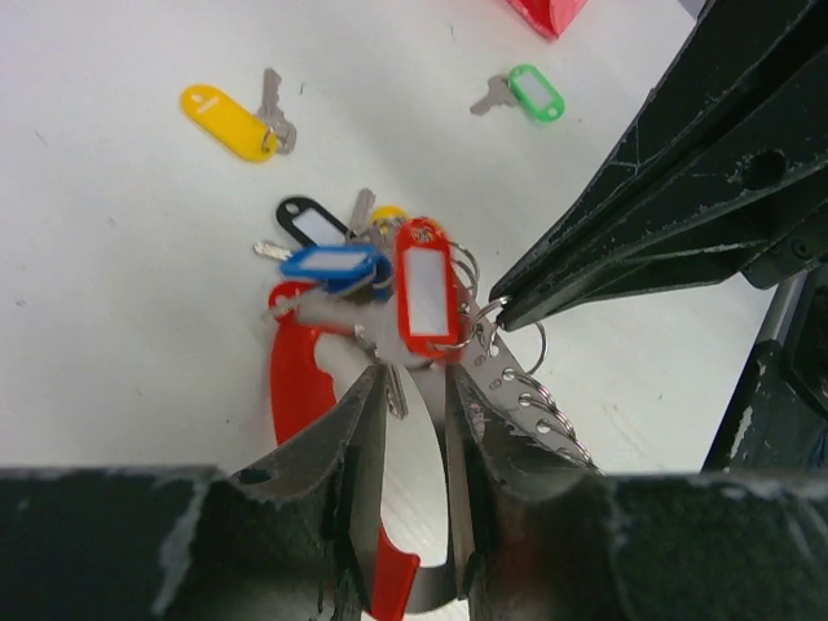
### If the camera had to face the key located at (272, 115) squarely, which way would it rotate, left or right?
Left.

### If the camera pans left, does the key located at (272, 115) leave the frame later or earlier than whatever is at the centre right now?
Later.

